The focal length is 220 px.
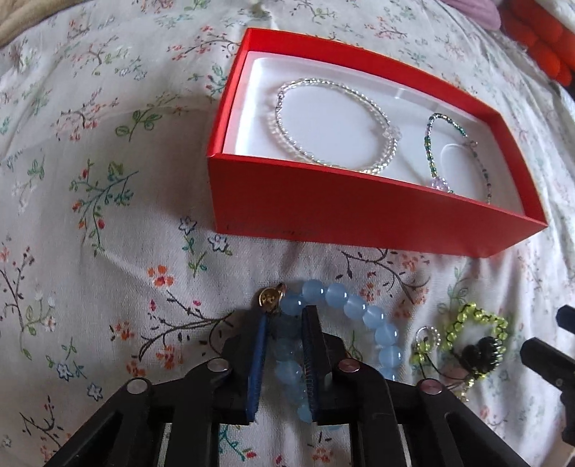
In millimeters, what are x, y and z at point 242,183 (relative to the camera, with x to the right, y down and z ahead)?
(-14, -18, 80)

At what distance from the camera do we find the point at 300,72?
0.380 feet

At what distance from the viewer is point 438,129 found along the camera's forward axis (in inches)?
5.00

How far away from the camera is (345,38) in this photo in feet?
0.637

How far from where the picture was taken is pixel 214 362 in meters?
0.076

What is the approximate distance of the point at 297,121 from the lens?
108mm

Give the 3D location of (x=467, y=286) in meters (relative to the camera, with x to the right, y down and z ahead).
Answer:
(0.116, 0.029, 0.139)

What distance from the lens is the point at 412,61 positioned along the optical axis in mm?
204

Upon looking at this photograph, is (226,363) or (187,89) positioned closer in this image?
(226,363)

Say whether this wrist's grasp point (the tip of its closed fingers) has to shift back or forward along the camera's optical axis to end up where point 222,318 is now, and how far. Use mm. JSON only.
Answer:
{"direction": "back", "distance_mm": 22}

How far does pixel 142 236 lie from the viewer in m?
0.108

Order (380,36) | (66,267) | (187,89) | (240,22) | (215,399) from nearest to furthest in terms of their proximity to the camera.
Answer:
(215,399) → (66,267) → (187,89) → (240,22) → (380,36)

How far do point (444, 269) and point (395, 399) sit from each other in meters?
0.102

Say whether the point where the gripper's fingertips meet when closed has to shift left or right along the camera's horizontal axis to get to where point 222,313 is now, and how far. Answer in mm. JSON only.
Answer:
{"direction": "left", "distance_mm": 28}

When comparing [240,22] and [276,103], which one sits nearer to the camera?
[276,103]

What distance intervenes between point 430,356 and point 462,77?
31.2 cm

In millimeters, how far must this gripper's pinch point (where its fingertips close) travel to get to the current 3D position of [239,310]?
28

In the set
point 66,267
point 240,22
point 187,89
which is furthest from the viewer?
point 240,22

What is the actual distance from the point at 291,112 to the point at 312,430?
0.148 metres

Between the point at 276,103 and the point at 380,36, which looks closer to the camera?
the point at 276,103

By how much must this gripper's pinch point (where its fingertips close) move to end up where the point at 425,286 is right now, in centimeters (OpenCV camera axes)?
(7.7, -1.0, 0.1)

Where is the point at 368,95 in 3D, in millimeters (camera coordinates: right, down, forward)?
(44, -80, 122)

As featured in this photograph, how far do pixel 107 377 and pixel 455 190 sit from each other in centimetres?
19.3

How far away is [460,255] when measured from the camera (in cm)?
14.1

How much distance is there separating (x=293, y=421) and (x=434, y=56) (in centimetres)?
37.1

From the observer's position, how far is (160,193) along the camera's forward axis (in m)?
0.116

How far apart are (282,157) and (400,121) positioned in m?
0.074
